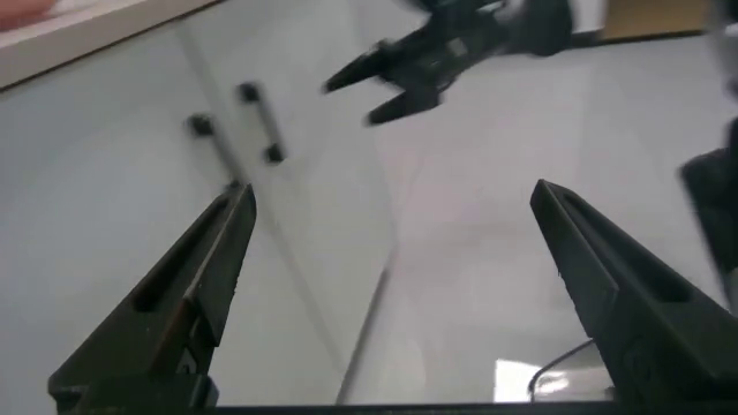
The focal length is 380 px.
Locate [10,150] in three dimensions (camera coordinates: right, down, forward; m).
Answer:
(-0.216, -0.038, 0.225)

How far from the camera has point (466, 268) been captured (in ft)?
3.276

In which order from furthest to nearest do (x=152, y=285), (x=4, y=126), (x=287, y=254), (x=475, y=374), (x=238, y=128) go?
(x=475, y=374), (x=287, y=254), (x=238, y=128), (x=4, y=126), (x=152, y=285)

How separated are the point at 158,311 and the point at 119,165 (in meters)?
0.269

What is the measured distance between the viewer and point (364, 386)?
31.54 inches

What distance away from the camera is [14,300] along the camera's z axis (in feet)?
0.772

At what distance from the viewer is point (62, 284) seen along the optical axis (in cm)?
26.0

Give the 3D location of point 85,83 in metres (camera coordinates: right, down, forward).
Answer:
(-0.197, -0.090, 0.260)

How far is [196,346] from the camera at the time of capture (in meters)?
0.082

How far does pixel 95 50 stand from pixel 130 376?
0.276m

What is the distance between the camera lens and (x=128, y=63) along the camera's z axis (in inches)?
11.27

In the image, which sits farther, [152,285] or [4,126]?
[4,126]

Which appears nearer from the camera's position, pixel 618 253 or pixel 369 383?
pixel 618 253

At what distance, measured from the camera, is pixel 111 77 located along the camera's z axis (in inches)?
10.85

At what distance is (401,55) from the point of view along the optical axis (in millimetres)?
403

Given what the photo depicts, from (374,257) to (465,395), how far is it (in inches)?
13.44

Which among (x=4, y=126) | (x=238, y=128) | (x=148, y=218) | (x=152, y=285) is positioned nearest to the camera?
(x=152, y=285)

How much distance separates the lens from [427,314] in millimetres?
911

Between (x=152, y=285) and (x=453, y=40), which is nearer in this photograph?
(x=152, y=285)

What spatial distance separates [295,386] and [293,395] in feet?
0.044

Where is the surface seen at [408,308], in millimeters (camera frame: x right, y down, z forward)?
(101, 237, 930)

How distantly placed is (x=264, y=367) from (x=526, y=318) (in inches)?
24.46
